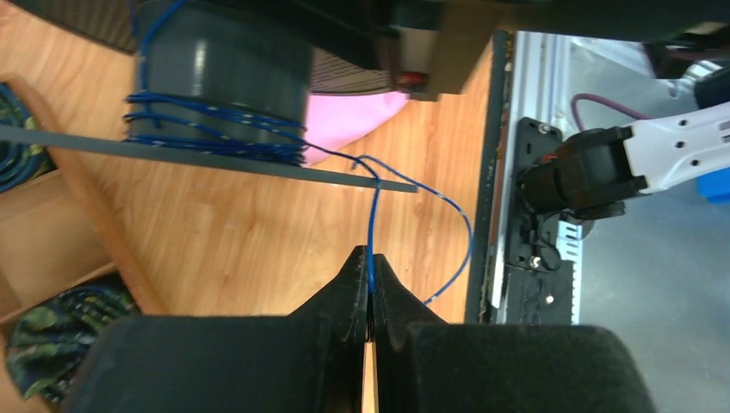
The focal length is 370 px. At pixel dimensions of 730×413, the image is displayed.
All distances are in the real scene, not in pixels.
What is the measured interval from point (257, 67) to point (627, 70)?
0.646 metres

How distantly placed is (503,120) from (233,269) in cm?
38.6

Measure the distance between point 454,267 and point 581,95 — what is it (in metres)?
0.334

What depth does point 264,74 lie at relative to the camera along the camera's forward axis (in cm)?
15.2

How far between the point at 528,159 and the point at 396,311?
1.489 feet

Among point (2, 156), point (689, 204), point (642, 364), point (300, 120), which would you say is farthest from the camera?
point (689, 204)

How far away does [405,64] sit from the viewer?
9.2 centimetres

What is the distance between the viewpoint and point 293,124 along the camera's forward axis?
17.1 cm

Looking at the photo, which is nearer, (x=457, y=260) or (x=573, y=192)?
(x=573, y=192)

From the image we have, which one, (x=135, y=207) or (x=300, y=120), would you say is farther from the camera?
(x=135, y=207)

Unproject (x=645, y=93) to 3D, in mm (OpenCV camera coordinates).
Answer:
(437, -187, 587)

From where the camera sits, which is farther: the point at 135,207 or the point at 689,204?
the point at 689,204

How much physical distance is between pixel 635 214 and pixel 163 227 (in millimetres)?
608

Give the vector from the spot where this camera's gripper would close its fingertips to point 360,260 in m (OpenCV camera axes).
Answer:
(-0.003, -0.002, -0.023)

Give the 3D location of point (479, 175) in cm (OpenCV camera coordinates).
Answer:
(13.7, -4.3, 46.9)

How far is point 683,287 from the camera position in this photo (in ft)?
1.766

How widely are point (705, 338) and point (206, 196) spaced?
2.294ft

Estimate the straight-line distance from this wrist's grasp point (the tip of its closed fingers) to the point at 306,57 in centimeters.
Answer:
9.6

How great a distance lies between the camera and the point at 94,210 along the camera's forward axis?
0.292 meters

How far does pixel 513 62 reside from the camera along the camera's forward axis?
0.523 metres

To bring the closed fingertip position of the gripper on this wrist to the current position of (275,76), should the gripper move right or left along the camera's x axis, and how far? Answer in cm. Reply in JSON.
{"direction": "left", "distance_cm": 4.0}

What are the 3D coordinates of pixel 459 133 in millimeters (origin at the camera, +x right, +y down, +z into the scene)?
(110, -96, 466)

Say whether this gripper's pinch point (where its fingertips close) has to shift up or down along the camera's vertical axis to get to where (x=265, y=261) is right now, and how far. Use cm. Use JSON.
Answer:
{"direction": "down", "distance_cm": 3.3}

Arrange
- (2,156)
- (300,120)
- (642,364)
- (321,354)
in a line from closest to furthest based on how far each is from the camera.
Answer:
1. (321,354)
2. (300,120)
3. (2,156)
4. (642,364)

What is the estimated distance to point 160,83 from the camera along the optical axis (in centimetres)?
14.3

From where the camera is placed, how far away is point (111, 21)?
0.530 ft

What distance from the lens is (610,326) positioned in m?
0.486
